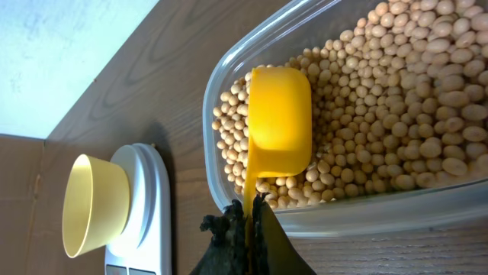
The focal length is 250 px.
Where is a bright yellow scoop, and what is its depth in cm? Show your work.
Pixel: (280, 95)
Edges: (249, 140), (311, 144)
Size in pixels = sqrt((311 - 249)^2 + (144 - 140)^2) = 62 px
Real size ≈ 3.2 cm
Depth = focal length * real size / size in pixels = 250 * 3.2 / 62 = 12.9 cm
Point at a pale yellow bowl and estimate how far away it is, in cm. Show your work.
Pixel: (97, 198)
Edges: (90, 249), (103, 160)
Size in pixels = sqrt((103 - 90)^2 + (249 - 160)^2) = 90 px
Real size ≈ 9.9 cm
Depth = focal length * real size / size in pixels = 250 * 9.9 / 90 = 27.5 cm
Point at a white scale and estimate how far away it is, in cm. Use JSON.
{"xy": [138, 252], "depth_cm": 30.1}
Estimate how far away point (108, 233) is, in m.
0.28
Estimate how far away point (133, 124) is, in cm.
42.4
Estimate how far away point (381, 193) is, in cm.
11.8
